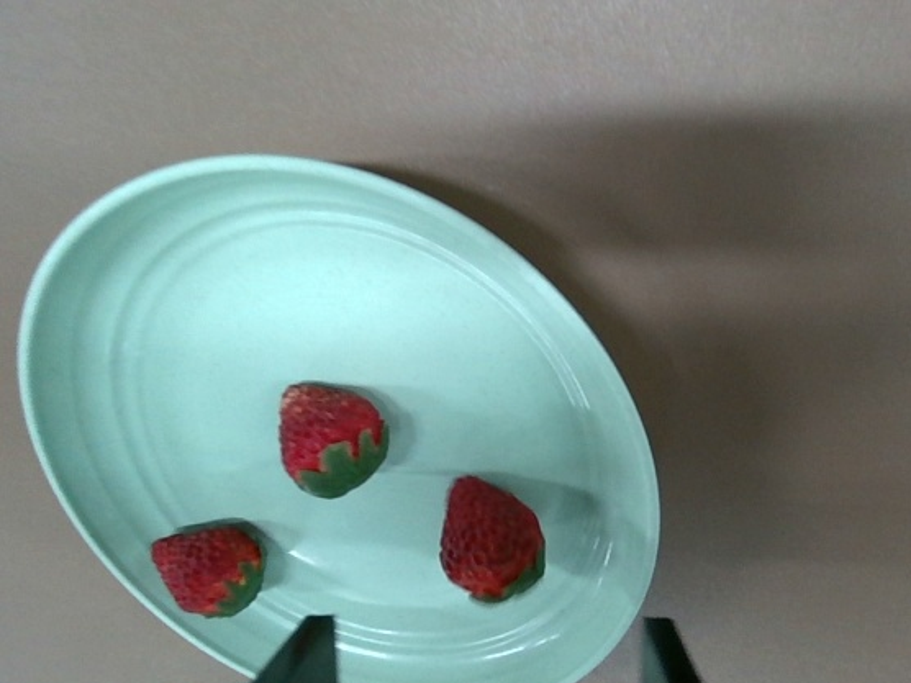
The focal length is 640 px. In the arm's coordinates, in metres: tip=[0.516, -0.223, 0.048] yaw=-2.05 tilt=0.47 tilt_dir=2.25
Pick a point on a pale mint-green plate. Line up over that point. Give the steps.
Pale mint-green plate: pixel (246, 264)
Where the gripper would land: (506, 583)
Offset right in the image ≈ -0.080 m
Offset up in the image ≈ 0.081 m
Image right, in the arm's axes = (cos(yaw), sin(yaw)) = (cos(-2.05), sin(-2.05)) = (-0.461, -0.887)
Image up, in the arm's axes = (-sin(yaw), cos(yaw)) = (0.887, -0.461)
Move = offset right * image right + offset up * image up = -0.080 * (-0.461, -0.887) + 0.081 * (0.887, -0.461) = (0.109, 0.034) m
Target = tip + move = (0.516, -0.223) + (0.109, 0.034) = (0.625, -0.189) m
Length of the move = sqrt(0.109^2 + 0.034^2) = 0.114 m
Lined up to begin with (within 0.02 m)? 0.114 >= 0.02, so no
